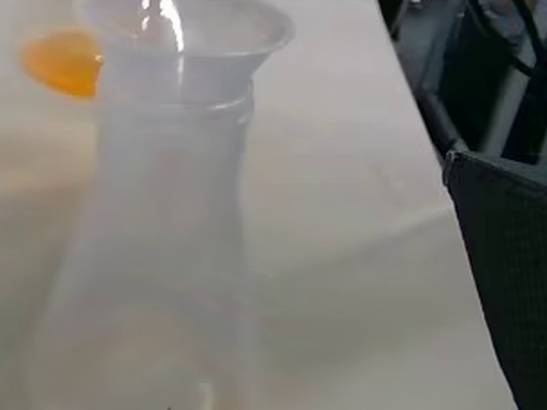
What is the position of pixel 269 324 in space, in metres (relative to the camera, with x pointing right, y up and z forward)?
(-0.003, -0.047, 0.296)

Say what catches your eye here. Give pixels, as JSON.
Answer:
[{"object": "clear funnel", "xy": [184, 31]}]

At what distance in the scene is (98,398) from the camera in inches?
9.73

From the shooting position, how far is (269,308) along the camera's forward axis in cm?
30.4

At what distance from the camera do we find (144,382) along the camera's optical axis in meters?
0.26

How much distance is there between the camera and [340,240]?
0.36m

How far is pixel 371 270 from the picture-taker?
34.3 cm

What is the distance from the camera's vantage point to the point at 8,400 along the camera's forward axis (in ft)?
0.78

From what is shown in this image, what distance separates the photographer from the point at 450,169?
111mm

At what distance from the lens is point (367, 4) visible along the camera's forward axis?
0.71m
